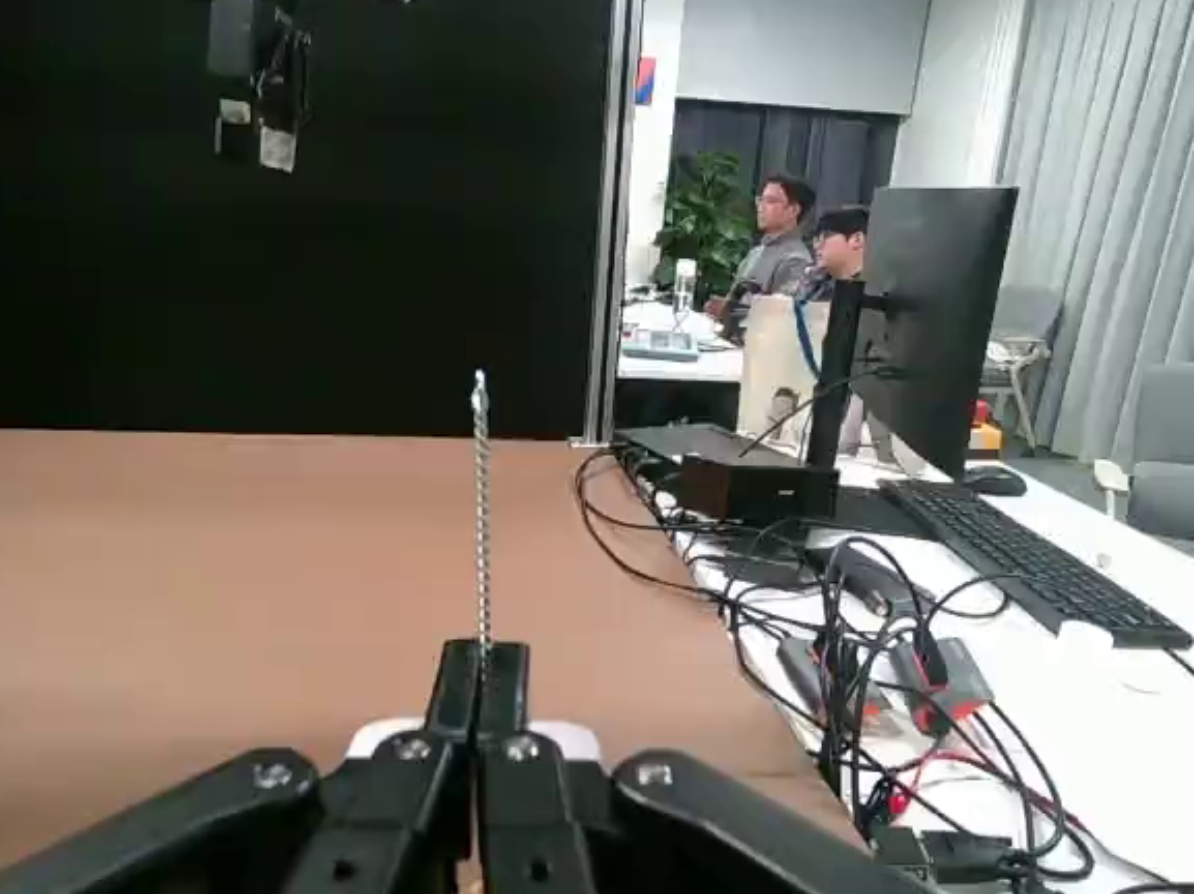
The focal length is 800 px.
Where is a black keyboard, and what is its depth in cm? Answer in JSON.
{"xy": [998, 545], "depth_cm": 99.1}
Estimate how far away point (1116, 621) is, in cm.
81.5
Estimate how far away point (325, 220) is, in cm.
124.4
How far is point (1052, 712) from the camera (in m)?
0.691
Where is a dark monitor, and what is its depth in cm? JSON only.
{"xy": [938, 243], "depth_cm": 96.9}
